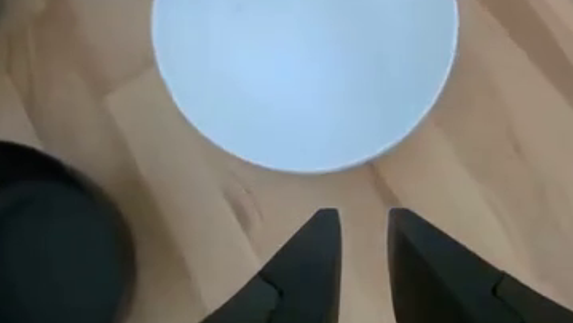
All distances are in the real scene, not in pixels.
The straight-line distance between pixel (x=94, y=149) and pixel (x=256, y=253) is 12.9cm.
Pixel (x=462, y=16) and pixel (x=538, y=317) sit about 29.9cm from each other.
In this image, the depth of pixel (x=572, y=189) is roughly 30.7cm.
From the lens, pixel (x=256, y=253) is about 33.2cm away.
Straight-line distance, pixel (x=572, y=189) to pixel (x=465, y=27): 12.1cm.
